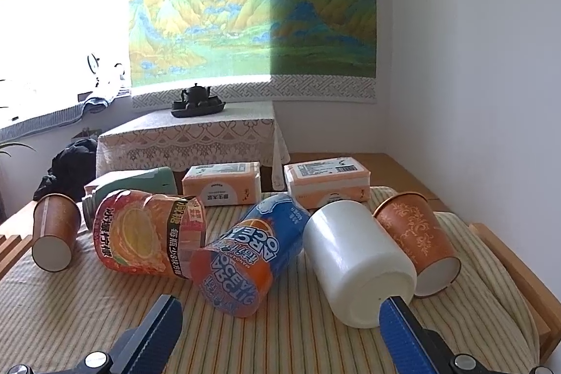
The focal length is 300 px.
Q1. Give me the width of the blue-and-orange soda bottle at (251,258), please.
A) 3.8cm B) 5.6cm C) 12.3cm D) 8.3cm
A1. B

